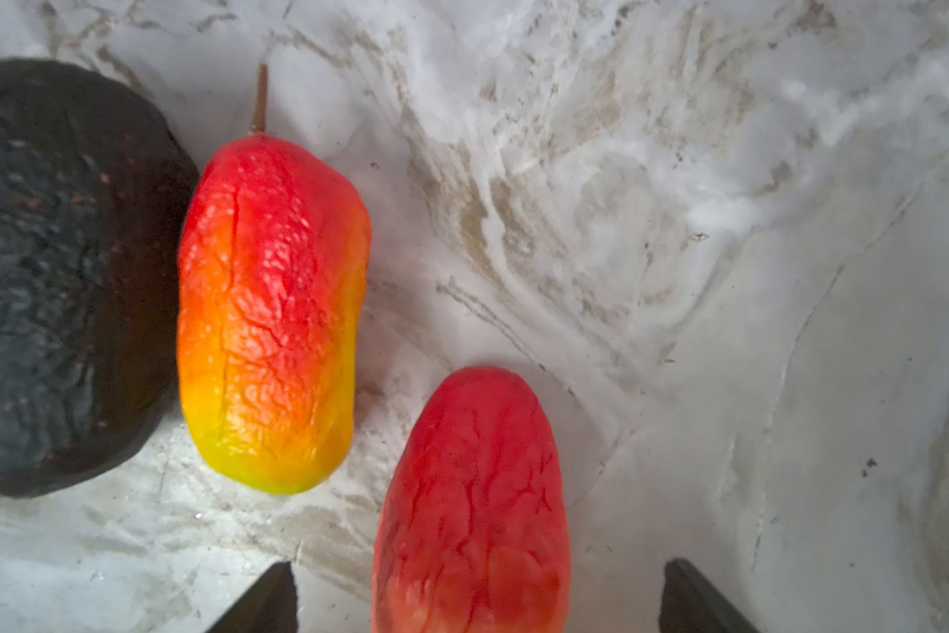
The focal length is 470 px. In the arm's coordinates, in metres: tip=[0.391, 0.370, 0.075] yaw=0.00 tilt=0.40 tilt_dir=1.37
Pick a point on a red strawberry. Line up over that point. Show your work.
Red strawberry: pixel (471, 534)
Where the gripper would land: (472, 556)
Error right in the picture: about 0.000 m
Error up in the picture: about 0.003 m
Picture right, in the arm's axes = (cos(yaw), sin(yaw)) = (cos(0.00), sin(0.00)) = (1.000, 0.000)
Picture up, in the arm's axes = (-sin(yaw), cos(yaw)) = (0.000, 1.000)
Move = error right * picture right + error up * picture up = 0.000 * (1.000, 0.000) + 0.003 * (0.000, 1.000) = (0.000, 0.003) m
New position = tip + move = (0.391, 0.370) + (0.000, 0.003) = (0.391, 0.373) m
Length of the move = sqrt(0.000^2 + 0.003^2) = 0.003 m
Lined up before moving (within 0.02 m)? 0.003 < 0.02, so yes
